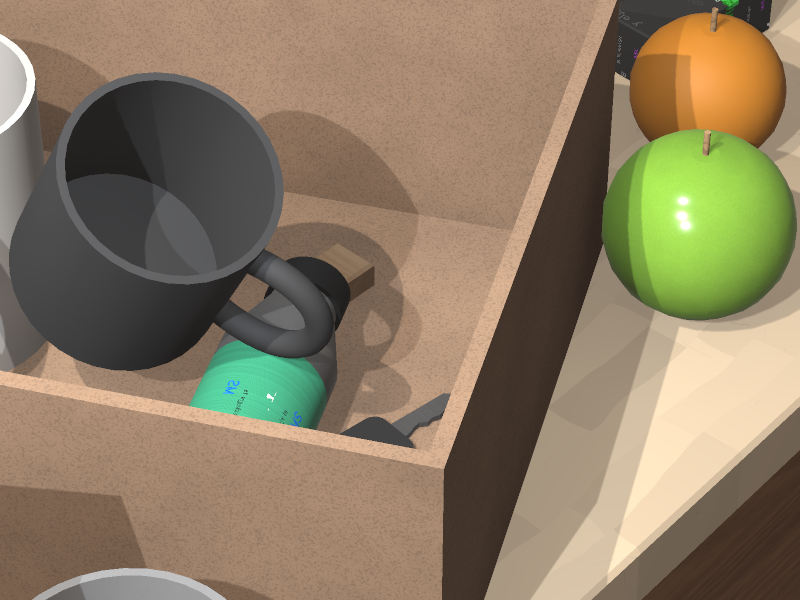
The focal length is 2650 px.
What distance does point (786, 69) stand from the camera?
114.5 centimetres

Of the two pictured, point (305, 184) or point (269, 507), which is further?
point (305, 184)

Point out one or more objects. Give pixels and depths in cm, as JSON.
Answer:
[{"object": "mug", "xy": [162, 213], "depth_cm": 96.0}]

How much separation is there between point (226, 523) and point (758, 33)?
361 mm

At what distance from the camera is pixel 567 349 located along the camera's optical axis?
3.305ft

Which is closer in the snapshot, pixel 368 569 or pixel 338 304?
pixel 368 569

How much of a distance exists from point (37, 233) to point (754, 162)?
0.273 meters

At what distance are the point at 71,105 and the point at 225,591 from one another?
29.5 cm

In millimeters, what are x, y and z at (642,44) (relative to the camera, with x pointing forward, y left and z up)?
(1120, -102, 108)

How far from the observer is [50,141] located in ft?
3.585

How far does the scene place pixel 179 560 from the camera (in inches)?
33.34

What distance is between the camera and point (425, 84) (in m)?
1.022

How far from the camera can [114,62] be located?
1057 millimetres

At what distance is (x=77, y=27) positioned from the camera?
41.34 inches

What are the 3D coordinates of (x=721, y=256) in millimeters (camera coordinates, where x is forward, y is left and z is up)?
(977, -118, 16)

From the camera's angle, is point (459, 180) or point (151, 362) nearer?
point (151, 362)

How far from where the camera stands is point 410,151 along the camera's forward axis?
1045mm

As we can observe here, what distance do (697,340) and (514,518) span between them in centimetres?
12.0
